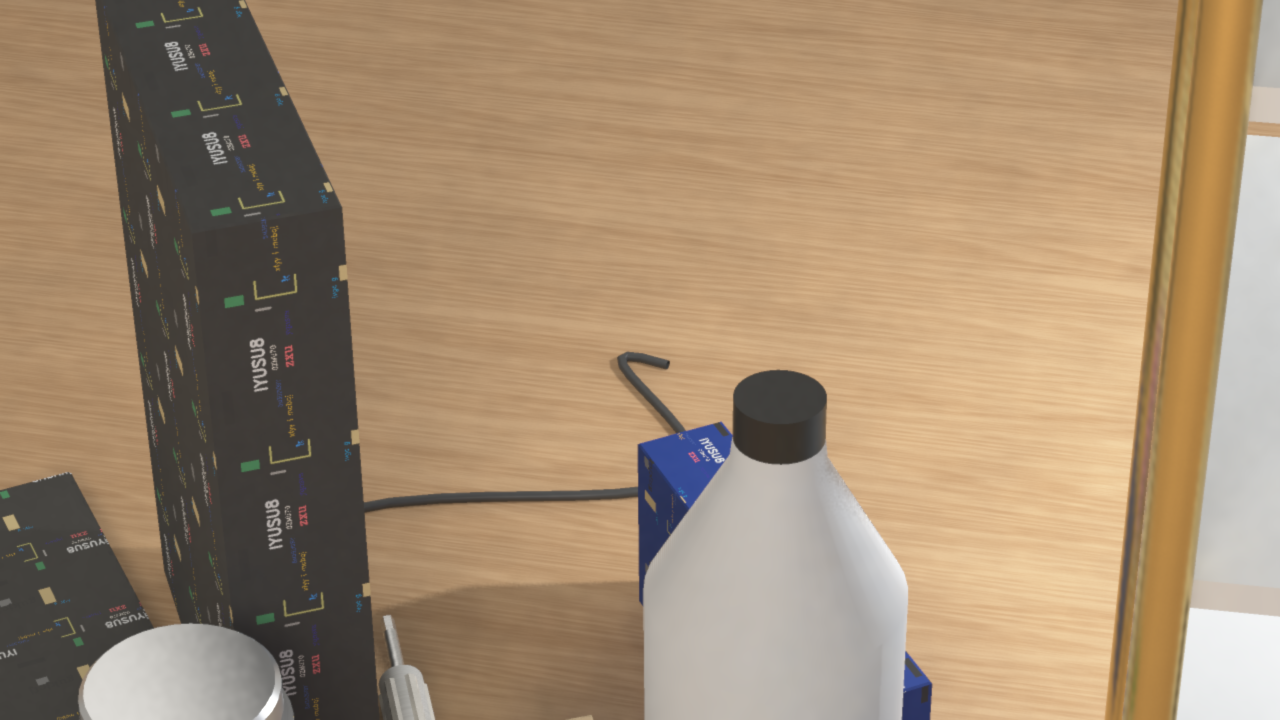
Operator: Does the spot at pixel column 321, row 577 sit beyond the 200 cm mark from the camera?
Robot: Nope
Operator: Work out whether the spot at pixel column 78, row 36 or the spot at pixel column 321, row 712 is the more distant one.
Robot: The spot at pixel column 78, row 36
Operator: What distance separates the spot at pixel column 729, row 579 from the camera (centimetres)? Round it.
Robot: 99 cm
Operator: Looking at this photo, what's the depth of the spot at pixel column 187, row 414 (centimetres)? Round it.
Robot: 120 cm
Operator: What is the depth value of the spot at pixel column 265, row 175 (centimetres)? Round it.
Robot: 111 cm
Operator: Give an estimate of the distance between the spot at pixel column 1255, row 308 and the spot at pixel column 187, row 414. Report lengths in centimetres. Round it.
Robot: 43 cm
